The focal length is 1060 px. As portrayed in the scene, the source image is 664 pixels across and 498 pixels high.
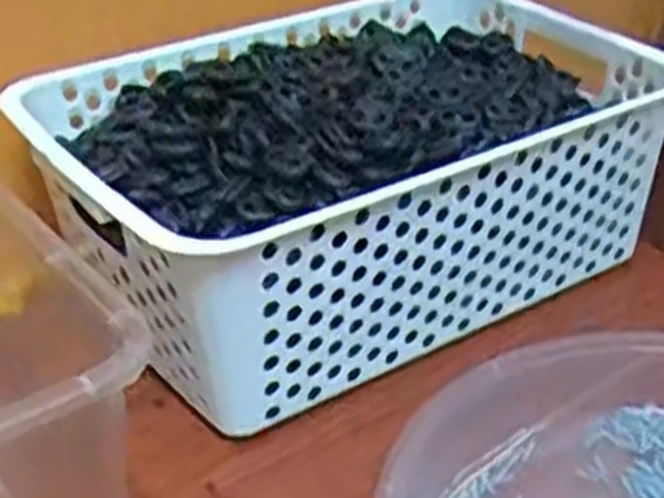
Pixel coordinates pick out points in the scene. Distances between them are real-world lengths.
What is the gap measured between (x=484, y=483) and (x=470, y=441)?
0.02m

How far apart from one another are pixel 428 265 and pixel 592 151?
0.352 feet

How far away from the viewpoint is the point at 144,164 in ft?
1.64

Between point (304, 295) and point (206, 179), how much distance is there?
75mm

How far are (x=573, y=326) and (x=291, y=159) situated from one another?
20.3 cm

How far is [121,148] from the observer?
0.51 m

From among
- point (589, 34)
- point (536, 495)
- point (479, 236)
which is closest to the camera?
point (536, 495)

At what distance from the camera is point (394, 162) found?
0.48m

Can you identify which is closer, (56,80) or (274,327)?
(274,327)

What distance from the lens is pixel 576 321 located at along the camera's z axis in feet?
1.93

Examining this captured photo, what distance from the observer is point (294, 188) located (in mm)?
463

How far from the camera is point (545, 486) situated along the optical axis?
1.465 ft

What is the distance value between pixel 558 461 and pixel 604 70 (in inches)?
9.85

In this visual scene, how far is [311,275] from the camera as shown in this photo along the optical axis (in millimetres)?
448

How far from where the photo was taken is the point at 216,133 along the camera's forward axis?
1.685 ft

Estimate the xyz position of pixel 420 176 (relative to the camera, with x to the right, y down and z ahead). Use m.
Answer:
(0.038, -0.031, 0.458)

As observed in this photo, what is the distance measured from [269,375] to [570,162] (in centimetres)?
18.2

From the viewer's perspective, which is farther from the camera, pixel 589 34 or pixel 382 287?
pixel 589 34

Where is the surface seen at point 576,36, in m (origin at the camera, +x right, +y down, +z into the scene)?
(0.143, -0.124, 0.617)

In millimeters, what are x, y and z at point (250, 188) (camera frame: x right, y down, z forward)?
(-35, -26, 467)

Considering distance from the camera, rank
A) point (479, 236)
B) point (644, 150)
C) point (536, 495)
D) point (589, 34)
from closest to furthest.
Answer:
point (536, 495) → point (479, 236) → point (644, 150) → point (589, 34)

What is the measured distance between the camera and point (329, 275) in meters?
0.45
